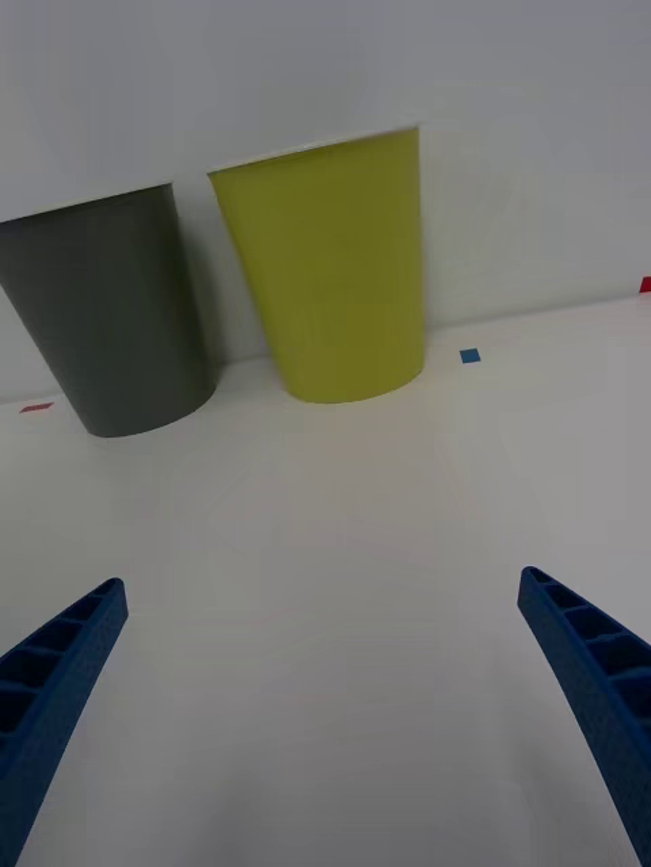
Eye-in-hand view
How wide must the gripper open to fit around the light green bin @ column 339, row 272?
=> 16.6 cm
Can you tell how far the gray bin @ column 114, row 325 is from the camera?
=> 50.9 cm
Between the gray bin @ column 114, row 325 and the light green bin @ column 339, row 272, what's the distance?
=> 22.3 cm
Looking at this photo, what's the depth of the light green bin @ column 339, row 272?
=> 45.9 cm
